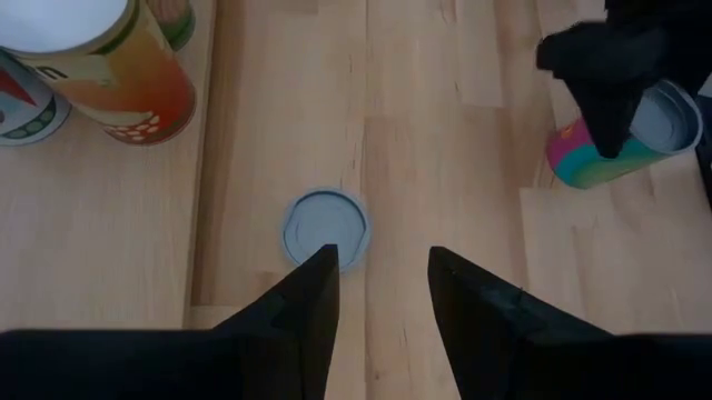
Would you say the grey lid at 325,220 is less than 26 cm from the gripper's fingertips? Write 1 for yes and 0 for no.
1

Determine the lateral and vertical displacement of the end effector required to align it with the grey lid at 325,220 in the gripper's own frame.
3.4 cm left, 4.4 cm down

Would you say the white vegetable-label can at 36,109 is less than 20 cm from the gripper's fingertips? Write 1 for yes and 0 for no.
0

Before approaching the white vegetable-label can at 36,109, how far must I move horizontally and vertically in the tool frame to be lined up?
20.3 cm left, 3.5 cm up

